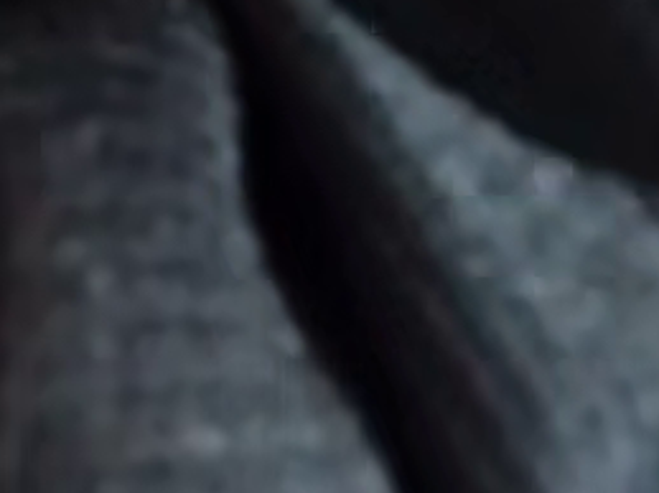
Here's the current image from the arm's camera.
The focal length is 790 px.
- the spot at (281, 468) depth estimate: 4 cm
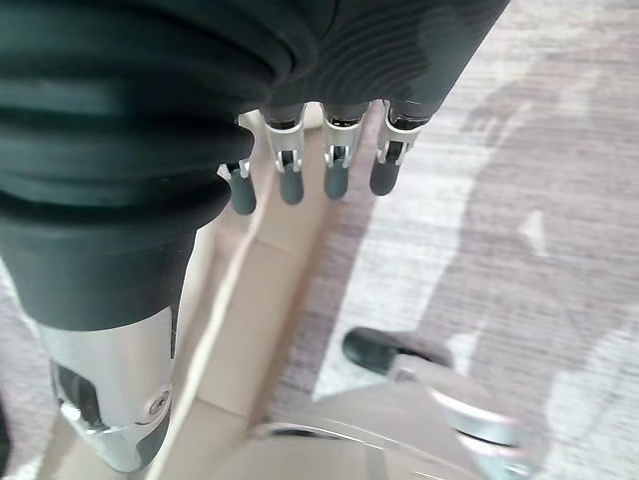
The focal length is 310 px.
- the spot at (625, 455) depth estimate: 50 cm
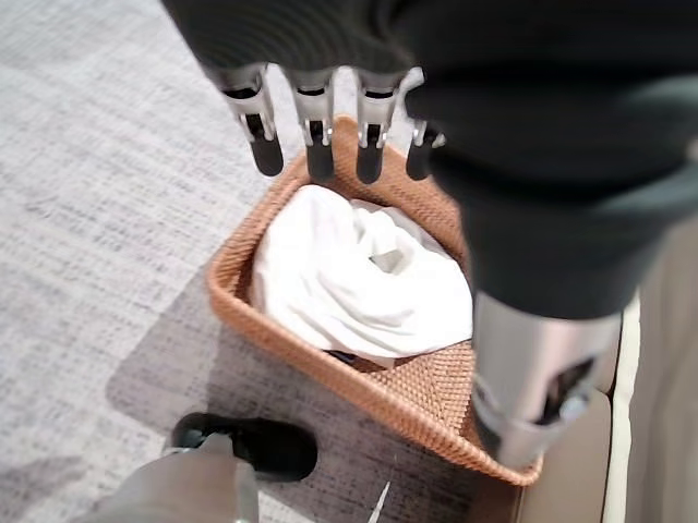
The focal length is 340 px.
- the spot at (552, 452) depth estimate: 37 cm
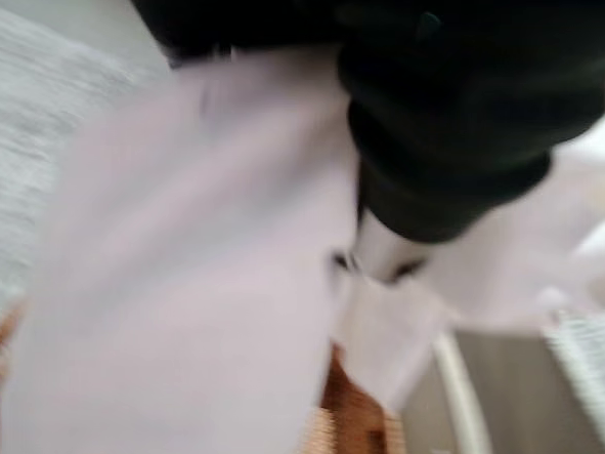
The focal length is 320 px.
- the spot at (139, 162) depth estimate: 9 cm
